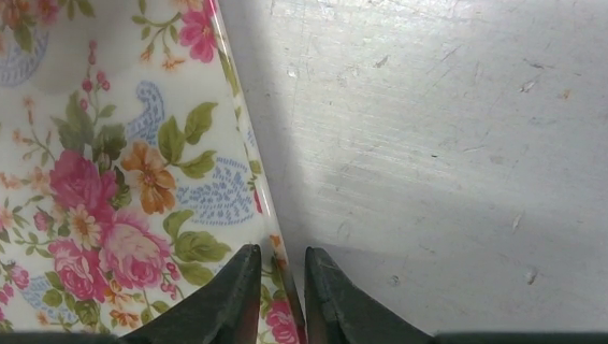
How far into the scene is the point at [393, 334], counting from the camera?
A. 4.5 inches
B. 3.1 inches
B
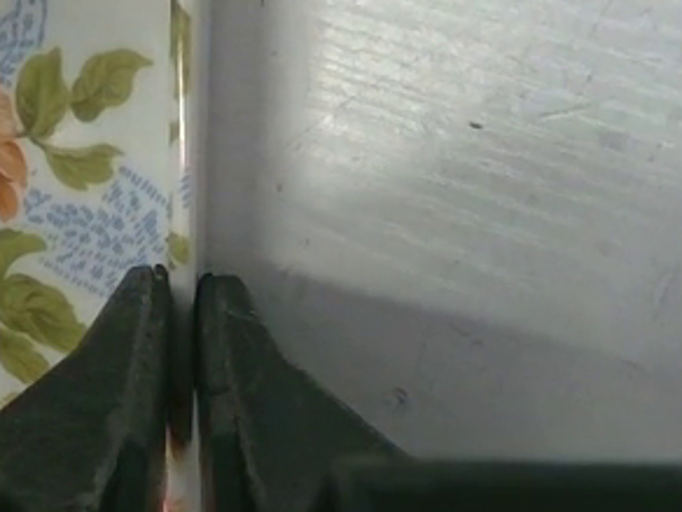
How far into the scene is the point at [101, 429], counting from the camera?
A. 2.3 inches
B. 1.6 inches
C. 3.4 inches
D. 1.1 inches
C
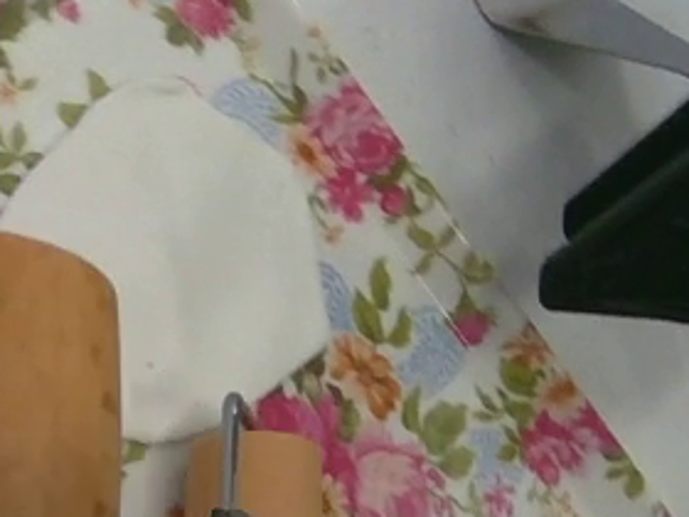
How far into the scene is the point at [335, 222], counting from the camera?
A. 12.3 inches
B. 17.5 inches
A
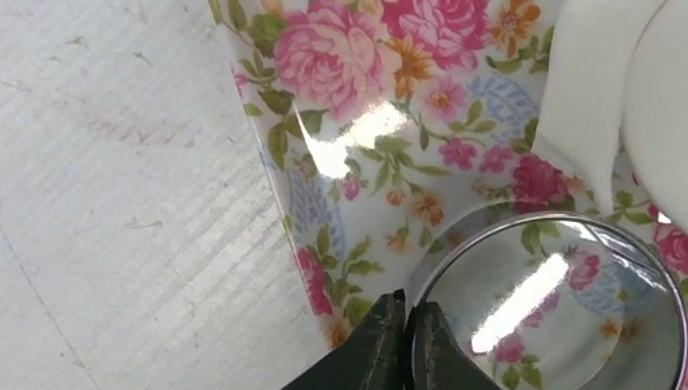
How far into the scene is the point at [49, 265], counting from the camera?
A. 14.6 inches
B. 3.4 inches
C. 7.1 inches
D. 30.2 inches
C
